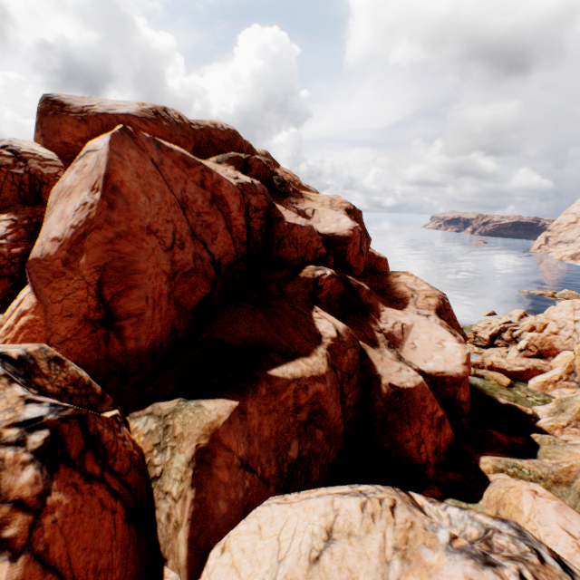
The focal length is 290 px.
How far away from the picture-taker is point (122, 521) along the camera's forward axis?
692cm

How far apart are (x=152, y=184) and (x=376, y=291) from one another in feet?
69.9

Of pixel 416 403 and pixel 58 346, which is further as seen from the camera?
pixel 416 403

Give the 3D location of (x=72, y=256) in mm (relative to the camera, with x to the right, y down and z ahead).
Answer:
(-9297, -1456, 12422)

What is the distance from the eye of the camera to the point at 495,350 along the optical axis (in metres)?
45.1

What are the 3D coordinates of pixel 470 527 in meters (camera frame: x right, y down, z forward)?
(4.80, 6.32, 7.71)

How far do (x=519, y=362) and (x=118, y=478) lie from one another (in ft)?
161

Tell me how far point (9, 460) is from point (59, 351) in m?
8.87

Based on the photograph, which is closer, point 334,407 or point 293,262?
point 334,407

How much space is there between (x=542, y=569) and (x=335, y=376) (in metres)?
11.0

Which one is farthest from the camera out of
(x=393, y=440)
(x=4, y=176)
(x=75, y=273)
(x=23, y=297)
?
(x=4, y=176)

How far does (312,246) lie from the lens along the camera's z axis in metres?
26.6

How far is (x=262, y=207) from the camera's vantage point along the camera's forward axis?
2603 cm

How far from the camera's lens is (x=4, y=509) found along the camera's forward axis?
189 inches

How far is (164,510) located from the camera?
7895 millimetres

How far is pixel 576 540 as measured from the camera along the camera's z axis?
1254cm

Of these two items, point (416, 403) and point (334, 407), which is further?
point (416, 403)

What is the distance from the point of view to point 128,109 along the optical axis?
83.3 feet

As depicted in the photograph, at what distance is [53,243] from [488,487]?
26980mm

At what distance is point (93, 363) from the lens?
12.3 m

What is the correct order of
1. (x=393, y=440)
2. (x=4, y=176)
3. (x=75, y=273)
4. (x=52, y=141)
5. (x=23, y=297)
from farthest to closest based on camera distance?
1. (x=52, y=141)
2. (x=4, y=176)
3. (x=393, y=440)
4. (x=23, y=297)
5. (x=75, y=273)

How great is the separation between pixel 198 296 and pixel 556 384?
148ft

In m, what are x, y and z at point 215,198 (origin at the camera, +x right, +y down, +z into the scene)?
(-5.41, -6.59, 20.97)
